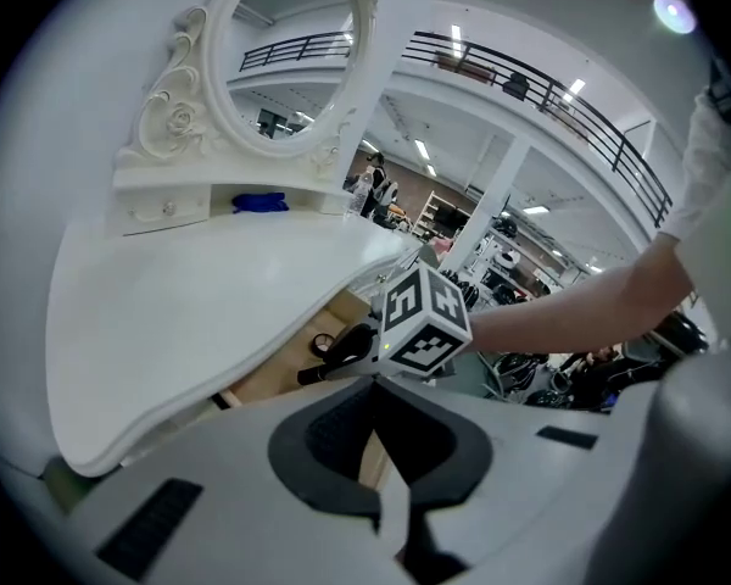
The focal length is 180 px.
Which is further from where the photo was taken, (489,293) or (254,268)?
(489,293)

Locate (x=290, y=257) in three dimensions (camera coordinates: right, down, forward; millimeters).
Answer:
(-135, -62, 316)

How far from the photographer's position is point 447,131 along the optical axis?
8.394 ft

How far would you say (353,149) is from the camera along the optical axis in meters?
0.732

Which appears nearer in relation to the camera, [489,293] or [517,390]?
[517,390]

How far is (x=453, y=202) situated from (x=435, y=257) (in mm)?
2269

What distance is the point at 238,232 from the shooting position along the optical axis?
0.310 m

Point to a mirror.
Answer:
(293, 60)

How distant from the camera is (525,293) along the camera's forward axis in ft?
7.096

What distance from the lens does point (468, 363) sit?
60.67 inches

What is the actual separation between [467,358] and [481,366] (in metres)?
0.206

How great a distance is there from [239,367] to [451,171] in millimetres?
5007

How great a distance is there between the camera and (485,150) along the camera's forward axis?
243.8 cm

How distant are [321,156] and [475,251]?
260.8 cm

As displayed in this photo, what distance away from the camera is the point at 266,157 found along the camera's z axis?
0.406 m

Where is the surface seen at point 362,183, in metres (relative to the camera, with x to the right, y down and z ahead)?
(-0.015, -0.465, 0.711)

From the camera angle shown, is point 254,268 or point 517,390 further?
point 517,390

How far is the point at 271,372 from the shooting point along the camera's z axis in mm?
274
